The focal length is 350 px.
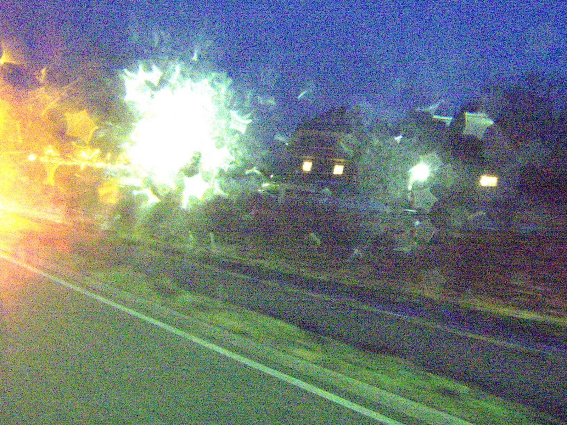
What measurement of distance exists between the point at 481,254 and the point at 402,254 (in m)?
2.42

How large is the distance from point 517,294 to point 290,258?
7265mm

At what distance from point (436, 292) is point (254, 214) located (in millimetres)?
6844

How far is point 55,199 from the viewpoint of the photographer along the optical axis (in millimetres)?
16136

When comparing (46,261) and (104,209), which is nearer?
(46,261)

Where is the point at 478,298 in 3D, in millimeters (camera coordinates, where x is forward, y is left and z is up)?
(10570, -6068, -2581)

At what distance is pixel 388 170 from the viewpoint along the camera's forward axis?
6812 cm

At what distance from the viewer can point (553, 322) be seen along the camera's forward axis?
986 centimetres

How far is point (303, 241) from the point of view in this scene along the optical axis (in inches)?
494

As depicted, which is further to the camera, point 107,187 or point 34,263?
point 107,187

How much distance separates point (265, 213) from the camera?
13.2 m

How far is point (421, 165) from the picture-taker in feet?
134

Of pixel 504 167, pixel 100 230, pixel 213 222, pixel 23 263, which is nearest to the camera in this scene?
pixel 23 263

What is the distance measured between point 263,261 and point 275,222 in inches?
57.1

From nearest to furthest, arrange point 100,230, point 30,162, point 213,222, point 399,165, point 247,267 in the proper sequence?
point 247,267, point 213,222, point 100,230, point 30,162, point 399,165

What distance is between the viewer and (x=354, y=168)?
38782 mm

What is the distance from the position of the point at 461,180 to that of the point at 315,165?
631 inches

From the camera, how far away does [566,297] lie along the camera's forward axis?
32.5 feet

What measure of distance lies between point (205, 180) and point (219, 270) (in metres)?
7.53

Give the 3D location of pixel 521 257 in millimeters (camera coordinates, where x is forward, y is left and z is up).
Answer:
(10426, -7333, -1333)

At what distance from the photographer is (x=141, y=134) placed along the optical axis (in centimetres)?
4220

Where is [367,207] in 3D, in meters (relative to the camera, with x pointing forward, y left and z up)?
(15.80, -3.84, 0.22)

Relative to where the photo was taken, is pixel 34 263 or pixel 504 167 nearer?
pixel 34 263
